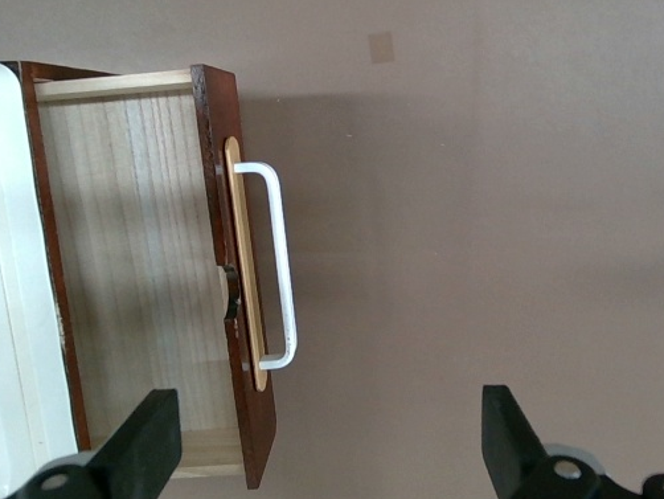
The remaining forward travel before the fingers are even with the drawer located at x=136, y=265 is 25.8 cm.
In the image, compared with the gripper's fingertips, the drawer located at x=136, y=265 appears higher.
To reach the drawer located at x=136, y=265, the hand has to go left.
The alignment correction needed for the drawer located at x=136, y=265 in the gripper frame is 17.5 cm to the left and 4.0 cm down.
